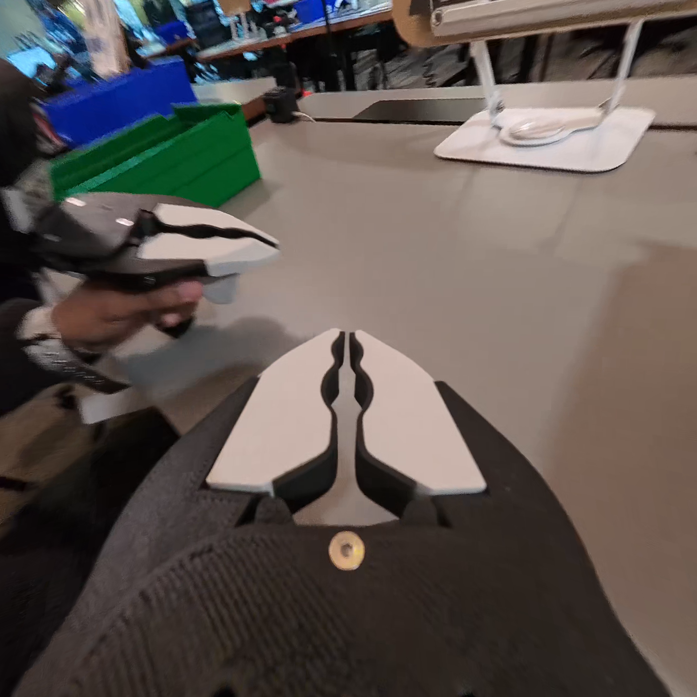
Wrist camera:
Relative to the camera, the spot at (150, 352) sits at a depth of 11.8 inches.
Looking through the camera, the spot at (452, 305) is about 10.1 inches away.
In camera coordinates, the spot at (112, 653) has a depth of 1.6 inches.
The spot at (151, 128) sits 20.6 inches from the camera.
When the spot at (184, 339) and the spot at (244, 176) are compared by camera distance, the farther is the spot at (244, 176).
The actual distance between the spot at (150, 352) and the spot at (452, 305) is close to 11.8 inches.
